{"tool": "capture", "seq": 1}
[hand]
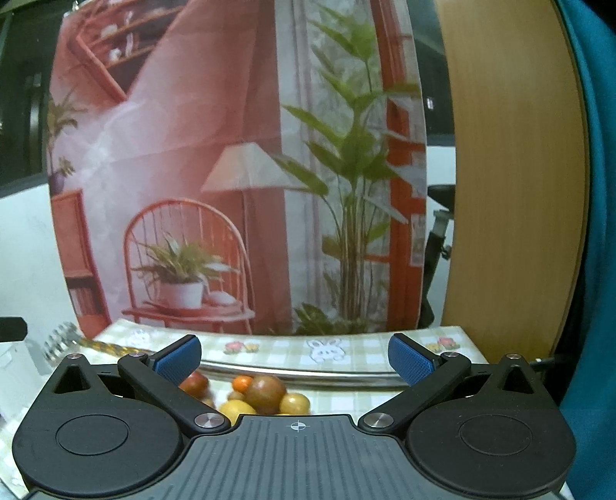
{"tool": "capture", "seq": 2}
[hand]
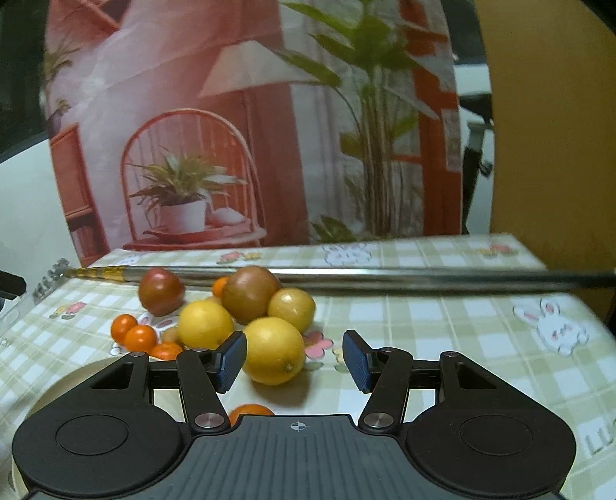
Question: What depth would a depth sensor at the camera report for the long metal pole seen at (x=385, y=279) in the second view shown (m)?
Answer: 0.325 meters.

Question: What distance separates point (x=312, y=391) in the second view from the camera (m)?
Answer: Maybe 0.222 meters.

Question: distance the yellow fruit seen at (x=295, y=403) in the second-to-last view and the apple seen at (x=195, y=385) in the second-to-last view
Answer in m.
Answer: It's about 0.173 meters.

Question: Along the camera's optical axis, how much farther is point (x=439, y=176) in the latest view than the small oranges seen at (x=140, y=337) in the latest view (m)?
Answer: About 0.337 meters further away.

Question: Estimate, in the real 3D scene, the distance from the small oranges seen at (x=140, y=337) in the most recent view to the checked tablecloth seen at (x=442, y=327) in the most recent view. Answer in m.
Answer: Roughly 0.313 meters in a straight line.

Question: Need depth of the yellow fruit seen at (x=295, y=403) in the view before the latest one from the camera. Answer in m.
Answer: About 0.396 meters from the camera.

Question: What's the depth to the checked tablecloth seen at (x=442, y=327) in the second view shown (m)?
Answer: That's 0.261 meters.

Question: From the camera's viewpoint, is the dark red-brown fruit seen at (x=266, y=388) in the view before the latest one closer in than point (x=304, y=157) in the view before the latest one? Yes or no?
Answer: yes

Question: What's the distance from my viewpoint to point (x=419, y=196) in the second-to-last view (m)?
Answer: Depth: 0.735 meters.

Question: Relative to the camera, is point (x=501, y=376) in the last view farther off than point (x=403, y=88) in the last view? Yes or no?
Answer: no

